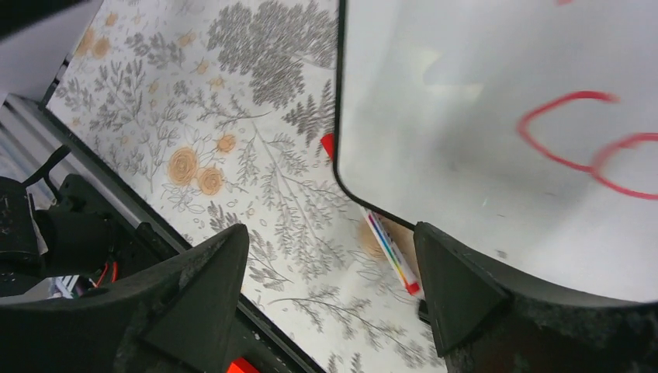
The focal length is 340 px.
Question: Compare the depth of the surface at [164, 308] and the surface at [582, 217]. Which is farther?
Answer: the surface at [582, 217]

Question: How far does the camera sit from the surface at [573, 244]? A rough figure will do. Spell it out.
Answer: seventeen centimetres

Question: is the surface at [36, 61] further away than 31 centimetres from cam
Reply YES or NO.
Answer: YES

Question: How far is the surface at [299, 221] from where the picture was taken? A rough figure will do. Spell it out.
Answer: twenty-eight centimetres

Question: The surface at [537, 344] further away than the surface at [487, 200]? Reply YES or NO.
Answer: NO

